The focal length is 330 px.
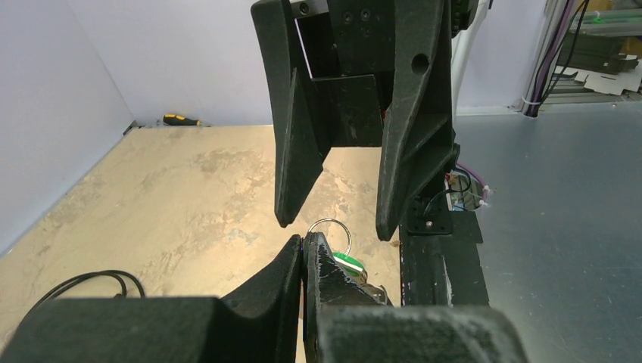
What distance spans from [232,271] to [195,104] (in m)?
0.553

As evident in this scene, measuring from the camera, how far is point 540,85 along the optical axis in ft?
2.252

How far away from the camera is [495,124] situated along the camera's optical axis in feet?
2.350

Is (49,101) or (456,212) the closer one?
(456,212)

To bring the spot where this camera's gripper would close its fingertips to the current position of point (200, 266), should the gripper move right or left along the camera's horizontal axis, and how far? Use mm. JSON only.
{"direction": "left", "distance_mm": 195}

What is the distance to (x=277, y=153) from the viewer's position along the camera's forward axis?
16.8cm

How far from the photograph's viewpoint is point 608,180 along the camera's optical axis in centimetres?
55.9

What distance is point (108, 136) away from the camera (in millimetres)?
853

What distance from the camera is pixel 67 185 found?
734mm

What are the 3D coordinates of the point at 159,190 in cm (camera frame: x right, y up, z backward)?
(-34.9, -1.4, -67.7)

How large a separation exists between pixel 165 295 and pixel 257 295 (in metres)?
0.490

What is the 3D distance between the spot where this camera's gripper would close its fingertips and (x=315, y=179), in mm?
56

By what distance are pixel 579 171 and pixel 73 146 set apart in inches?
42.06

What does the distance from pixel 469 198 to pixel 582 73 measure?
57.7 cm

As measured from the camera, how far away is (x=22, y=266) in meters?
0.563

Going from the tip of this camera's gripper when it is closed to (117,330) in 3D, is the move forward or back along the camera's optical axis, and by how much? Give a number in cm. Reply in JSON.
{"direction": "back", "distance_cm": 11.7}

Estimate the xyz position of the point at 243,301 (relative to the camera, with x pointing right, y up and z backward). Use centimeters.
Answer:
(-1.9, -2.7, -7.4)

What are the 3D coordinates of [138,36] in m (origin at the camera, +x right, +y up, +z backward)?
(-0.447, 0.352, -0.768)

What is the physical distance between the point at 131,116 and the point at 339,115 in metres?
0.930

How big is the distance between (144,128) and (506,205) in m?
0.894

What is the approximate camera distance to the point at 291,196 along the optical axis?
17.4cm

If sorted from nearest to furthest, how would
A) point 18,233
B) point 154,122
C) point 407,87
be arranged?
point 407,87 < point 18,233 < point 154,122

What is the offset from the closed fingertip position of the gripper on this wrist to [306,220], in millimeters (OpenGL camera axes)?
(-27, -39, -424)

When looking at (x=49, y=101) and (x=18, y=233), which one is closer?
(x=18, y=233)

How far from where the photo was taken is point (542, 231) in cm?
49.6

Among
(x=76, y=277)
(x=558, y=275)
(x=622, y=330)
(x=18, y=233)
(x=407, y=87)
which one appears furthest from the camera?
(x=18, y=233)

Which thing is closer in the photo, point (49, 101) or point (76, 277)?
point (76, 277)
